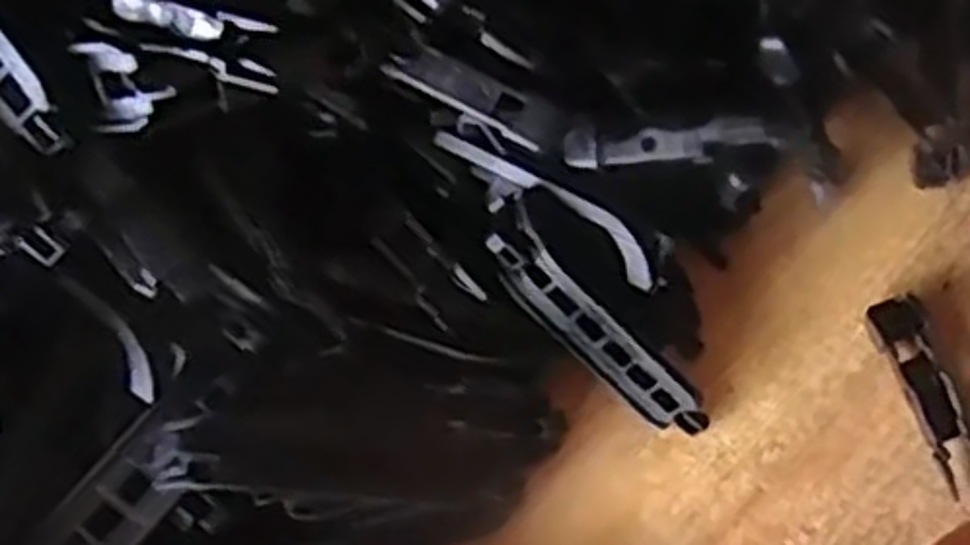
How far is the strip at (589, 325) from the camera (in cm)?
29.6
